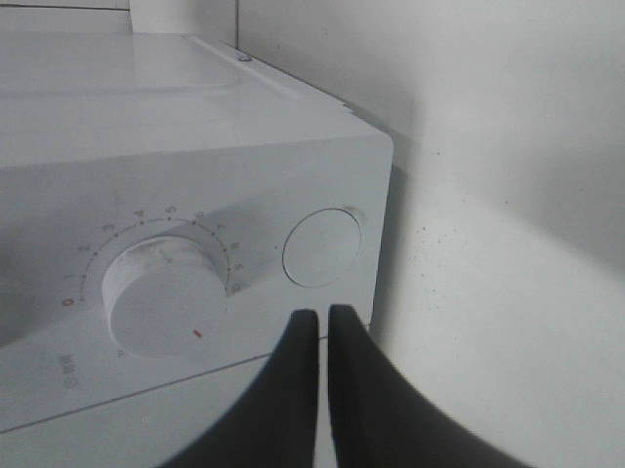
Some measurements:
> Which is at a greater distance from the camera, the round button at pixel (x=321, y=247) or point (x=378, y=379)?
The round button at pixel (x=321, y=247) is the more distant one.
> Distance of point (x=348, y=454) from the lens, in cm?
Close to 8.2 cm.
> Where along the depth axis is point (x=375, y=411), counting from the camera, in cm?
Its depth is about 7.5 cm.
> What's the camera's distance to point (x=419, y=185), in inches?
Approximately 8.0 in.
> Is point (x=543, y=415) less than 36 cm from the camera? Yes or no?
Yes
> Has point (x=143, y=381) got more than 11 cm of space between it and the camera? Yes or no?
Yes
